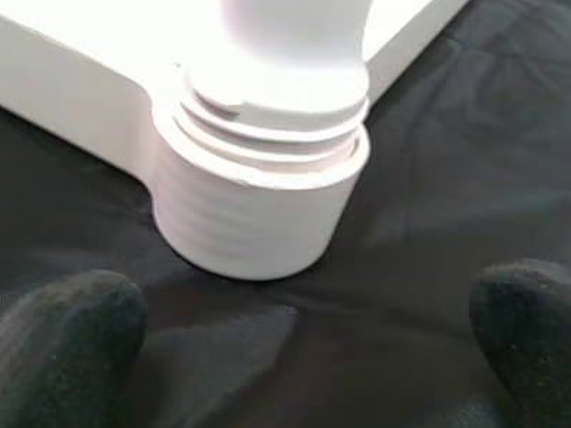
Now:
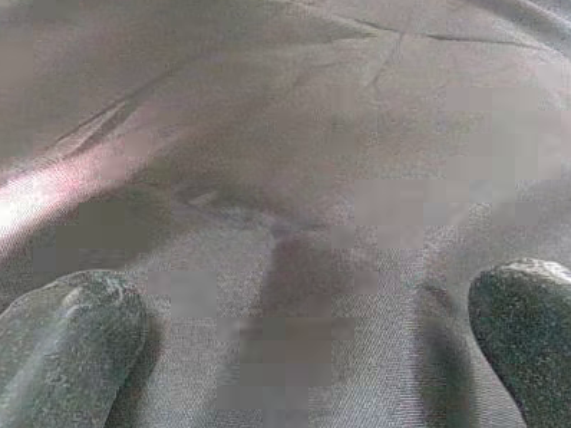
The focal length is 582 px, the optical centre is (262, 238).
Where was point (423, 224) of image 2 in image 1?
hidden
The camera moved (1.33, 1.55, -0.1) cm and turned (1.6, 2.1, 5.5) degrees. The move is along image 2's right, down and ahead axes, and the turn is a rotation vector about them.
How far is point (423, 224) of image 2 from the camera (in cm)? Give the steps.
Match in image 1: hidden, so can't triangulate
Depth by eye ≈ 13.3 cm
